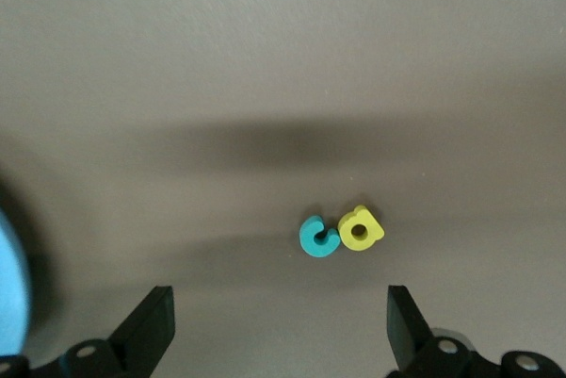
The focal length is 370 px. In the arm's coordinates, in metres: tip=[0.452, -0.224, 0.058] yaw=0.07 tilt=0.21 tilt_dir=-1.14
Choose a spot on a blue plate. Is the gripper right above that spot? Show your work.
Blue plate: at (15, 295)
Going straight down, the gripper lands at: (279, 225)
Error right in the picture ≈ -0.144 m
Error up in the picture ≈ -0.020 m
Picture right, in the arm's axes = (cos(yaw), sin(yaw)) = (cos(0.07), sin(0.07)) = (0.998, 0.070)
Picture up, in the arm's axes = (-sin(yaw), cos(yaw)) = (-0.070, 0.998)
Move = error right × picture right + error up × picture up = -0.144 × (0.998, 0.070) + (-0.020) × (-0.070, 0.998) = (-0.142, -0.030) m
Target = tip + move = (0.452, -0.224) + (-0.142, -0.030) = (0.310, -0.254) m
Distance to move = √((-0.142)² + (-0.030)²) = 0.145 m
Lined up (within 0.02 m)? 0.145 ≥ 0.02, so no
